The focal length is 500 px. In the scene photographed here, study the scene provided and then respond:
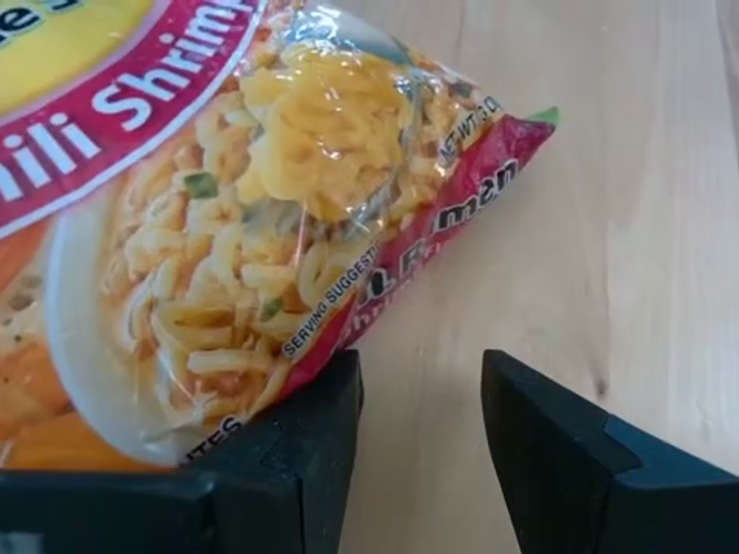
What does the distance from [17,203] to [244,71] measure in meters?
0.043

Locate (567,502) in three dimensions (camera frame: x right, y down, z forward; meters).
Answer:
(0.027, 0.031, 0.067)

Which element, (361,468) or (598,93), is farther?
(598,93)

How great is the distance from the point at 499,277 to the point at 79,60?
0.341ft

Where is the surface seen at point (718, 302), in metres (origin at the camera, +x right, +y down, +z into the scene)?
(0.101, 0.007, 0.143)

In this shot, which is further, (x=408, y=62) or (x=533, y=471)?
(x=408, y=62)

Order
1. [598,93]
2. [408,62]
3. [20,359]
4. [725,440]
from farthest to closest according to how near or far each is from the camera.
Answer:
1. [598,93]
2. [725,440]
3. [408,62]
4. [20,359]

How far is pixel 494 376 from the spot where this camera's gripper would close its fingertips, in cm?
2.1

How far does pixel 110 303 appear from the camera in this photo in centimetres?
7.7

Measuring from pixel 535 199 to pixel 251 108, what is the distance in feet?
0.284

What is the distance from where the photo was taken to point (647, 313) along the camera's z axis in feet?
0.452

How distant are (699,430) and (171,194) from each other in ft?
0.460

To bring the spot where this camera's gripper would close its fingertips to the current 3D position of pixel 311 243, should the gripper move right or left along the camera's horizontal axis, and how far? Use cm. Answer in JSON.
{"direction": "left", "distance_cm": 2.0}

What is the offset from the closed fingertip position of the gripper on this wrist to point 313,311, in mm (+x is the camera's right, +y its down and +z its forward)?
(-20, -14, -21)

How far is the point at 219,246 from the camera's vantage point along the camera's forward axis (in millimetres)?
82

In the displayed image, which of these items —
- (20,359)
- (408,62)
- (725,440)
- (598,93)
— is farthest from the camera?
(598,93)

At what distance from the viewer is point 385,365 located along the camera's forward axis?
120 millimetres

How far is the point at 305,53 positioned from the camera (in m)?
0.096

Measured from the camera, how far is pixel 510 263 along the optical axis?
134mm

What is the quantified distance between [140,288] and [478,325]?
8.1 cm

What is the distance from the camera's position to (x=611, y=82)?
0.160m

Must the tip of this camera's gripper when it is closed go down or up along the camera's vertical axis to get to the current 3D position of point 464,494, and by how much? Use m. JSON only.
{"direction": "down", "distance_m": 0.030}

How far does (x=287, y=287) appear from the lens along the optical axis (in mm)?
85

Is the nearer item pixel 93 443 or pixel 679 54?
pixel 93 443

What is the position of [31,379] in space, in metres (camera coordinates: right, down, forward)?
(-0.050, 0.015, 0.073)

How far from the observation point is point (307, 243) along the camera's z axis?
0.284 feet

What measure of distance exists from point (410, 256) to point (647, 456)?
0.059 m
